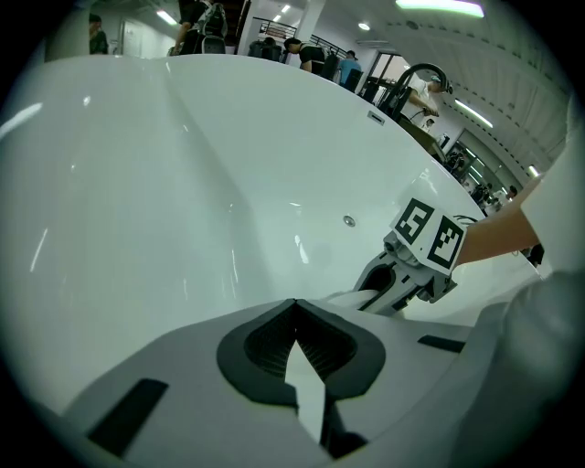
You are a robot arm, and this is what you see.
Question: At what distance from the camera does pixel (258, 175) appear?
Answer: 43.1 centimeters

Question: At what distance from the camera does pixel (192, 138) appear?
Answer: 26.2 centimeters

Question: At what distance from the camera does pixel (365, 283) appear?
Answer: 21.2 centimeters

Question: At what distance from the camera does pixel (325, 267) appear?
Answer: 42.8 centimeters

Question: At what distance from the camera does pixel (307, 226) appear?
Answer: 51.0 centimeters

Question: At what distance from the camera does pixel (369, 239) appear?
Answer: 58.3 centimeters

